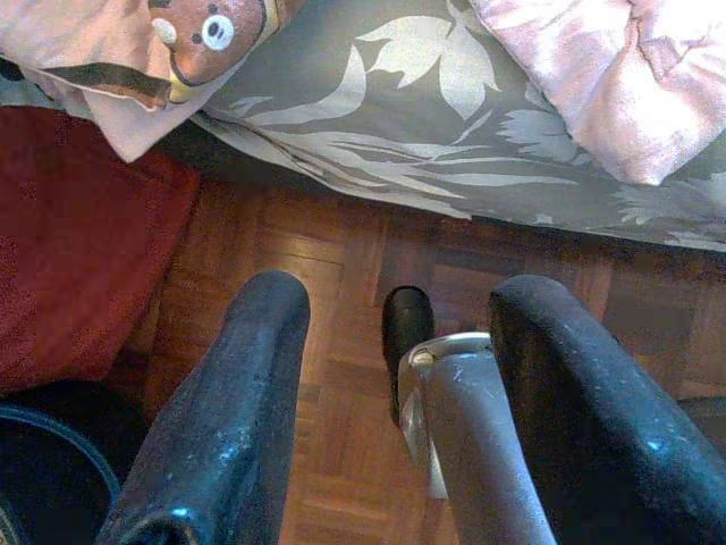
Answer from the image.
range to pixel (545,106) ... 0.238 m
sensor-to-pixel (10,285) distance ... 0.402 m
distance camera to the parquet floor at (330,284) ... 0.646 m
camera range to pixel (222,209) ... 0.644 m
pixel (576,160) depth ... 0.278 m
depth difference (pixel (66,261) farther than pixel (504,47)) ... 0.229 m
